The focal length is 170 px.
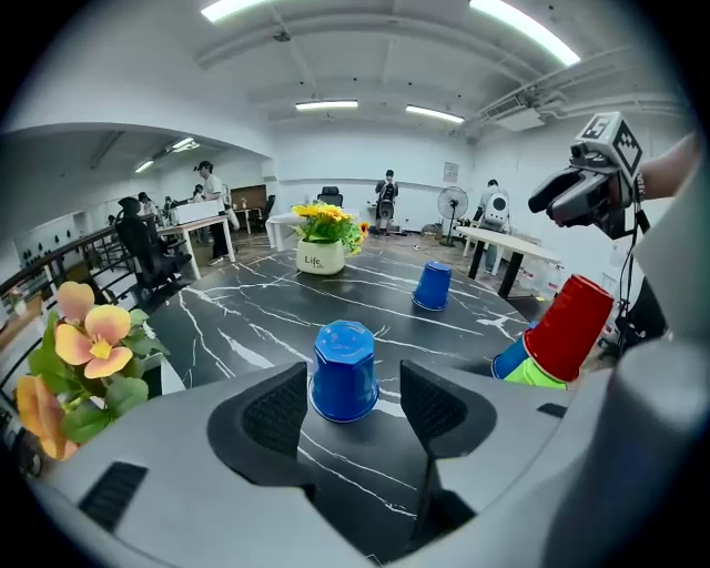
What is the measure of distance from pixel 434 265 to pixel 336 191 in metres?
3.546

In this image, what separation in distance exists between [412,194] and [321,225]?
5.051m

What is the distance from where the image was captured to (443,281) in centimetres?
28.9

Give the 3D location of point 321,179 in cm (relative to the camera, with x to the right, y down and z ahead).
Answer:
(-95.3, -290.9, 424.7)

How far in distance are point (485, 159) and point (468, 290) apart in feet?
18.125

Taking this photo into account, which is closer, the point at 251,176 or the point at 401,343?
the point at 401,343

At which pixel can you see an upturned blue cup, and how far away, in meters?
(342, 372), 0.113 meters

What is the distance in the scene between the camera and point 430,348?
0.720 feet

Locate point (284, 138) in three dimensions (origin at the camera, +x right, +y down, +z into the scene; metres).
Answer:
(-1.980, -4.058, 3.640)

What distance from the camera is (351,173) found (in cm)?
417.3

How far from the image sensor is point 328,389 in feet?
0.401

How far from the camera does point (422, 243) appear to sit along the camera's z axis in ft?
13.444

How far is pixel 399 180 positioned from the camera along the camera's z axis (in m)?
4.223

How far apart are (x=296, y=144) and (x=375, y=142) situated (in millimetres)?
2176

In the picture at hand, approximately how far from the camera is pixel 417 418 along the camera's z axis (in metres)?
0.066

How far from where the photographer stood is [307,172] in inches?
163.42

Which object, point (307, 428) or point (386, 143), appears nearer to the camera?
point (307, 428)

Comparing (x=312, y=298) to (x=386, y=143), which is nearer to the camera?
(x=312, y=298)

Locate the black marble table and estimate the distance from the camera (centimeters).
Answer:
(256,323), 24.6 centimeters
